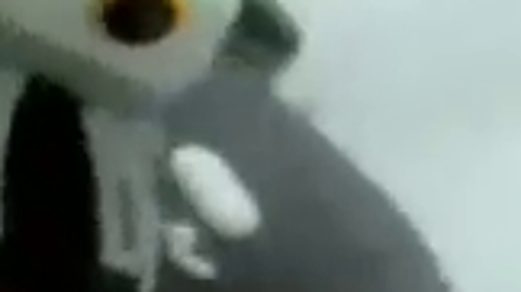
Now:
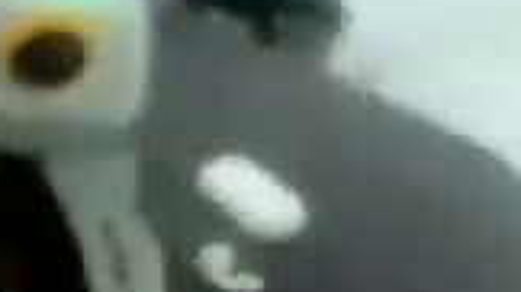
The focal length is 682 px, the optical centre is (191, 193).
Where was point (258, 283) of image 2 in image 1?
[211, 272]
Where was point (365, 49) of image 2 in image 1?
[306, 84]
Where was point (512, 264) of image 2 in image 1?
out of view
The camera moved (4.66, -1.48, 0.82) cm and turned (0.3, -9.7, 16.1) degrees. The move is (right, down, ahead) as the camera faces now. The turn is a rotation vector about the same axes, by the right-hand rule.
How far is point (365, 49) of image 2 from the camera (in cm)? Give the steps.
Same point in image 1: (306, 84)
Lens distortion: too large to triangulate
Estimated depth ≈ 132.3 cm
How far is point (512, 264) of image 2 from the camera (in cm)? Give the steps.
Same point in image 1: out of view, so can't triangulate
Estimated depth ≈ 49.8 cm
